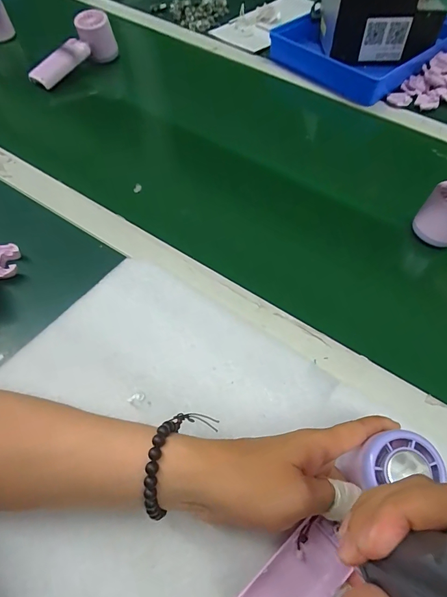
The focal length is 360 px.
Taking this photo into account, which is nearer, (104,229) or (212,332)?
(212,332)

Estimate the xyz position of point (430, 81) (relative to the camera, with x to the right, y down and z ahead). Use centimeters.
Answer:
(34.5, -35.7, 61.3)

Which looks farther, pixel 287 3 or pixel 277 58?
pixel 287 3

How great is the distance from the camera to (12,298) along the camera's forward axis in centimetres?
40.5

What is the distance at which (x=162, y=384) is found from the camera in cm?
32.9

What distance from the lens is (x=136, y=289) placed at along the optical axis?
38.8 cm

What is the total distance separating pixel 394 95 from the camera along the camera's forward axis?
23.79 inches

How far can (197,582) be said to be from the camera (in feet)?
0.800

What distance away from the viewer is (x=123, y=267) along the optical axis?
15.99 inches

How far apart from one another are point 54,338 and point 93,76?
1.828ft

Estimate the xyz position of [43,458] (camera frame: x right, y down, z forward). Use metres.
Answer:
(-0.112, 0.101, 0.230)

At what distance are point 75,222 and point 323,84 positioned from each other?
0.479 meters

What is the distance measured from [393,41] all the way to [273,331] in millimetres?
586

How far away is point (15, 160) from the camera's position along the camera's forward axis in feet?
1.771

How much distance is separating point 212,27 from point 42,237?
0.575 metres

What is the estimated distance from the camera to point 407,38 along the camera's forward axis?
2.070 feet

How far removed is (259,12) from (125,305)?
71.4 cm

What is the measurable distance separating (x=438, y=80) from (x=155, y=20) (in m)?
0.545

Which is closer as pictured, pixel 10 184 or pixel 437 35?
pixel 10 184

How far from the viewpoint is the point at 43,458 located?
231mm

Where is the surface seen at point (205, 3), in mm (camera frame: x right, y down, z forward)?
(-33, -595, 800)

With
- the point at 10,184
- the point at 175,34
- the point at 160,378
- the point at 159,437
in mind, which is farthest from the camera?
the point at 175,34

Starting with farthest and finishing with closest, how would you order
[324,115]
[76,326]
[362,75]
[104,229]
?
1. [324,115]
2. [362,75]
3. [104,229]
4. [76,326]
